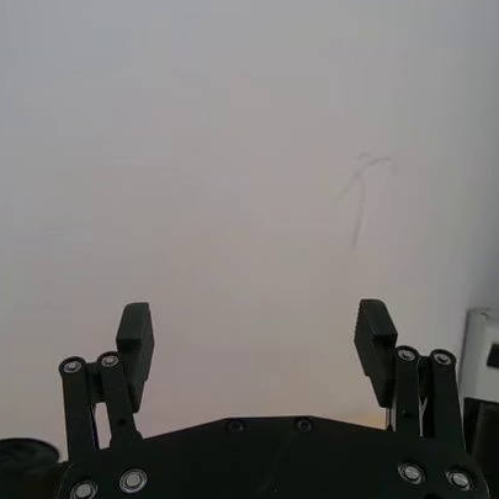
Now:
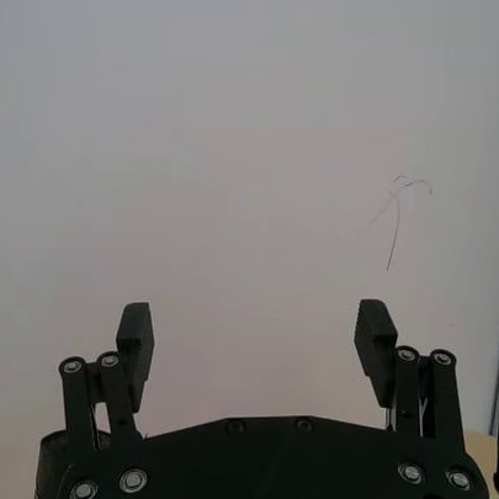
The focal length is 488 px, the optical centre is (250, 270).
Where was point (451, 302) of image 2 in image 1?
[416, 281]
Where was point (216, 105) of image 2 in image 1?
[167, 75]
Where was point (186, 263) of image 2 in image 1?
[138, 247]
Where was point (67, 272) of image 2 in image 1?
[2, 261]
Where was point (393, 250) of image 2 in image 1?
[358, 230]
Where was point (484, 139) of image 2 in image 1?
[449, 115]
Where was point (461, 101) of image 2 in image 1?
[426, 75]
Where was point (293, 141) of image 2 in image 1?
[252, 115]
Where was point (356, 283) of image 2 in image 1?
[321, 265]
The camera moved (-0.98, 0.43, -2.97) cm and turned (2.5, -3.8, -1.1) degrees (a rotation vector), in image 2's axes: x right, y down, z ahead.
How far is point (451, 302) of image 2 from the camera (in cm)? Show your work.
Same point in image 1: (416, 281)
Lens distortion: small
With the camera's turn undone = (416, 281) rotated by (-2.5, 3.8, 1.1) degrees = (453, 306)
Parallax in y = 306 - 302 = 4 px, too small to triangulate
Depth ~ 83.3 cm
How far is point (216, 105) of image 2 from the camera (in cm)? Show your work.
Same point in image 1: (167, 75)
Lens distortion: small
With the camera's turn undone = (167, 75) rotated by (-2.5, 3.8, 1.1) degrees = (204, 100)
Parallax in x = 204 - 216 = -12 px
Pixels from centre = 204 - 250 = -46 px
Depth = (focal length * move right - pixels from centre * move ahead) / parallax = (488 * (-0.98) - (-46) * (-2.97)) / (-12) = (-478.24 - 136.62) / (-12) = -614.86 / (-12) = 51.2 cm
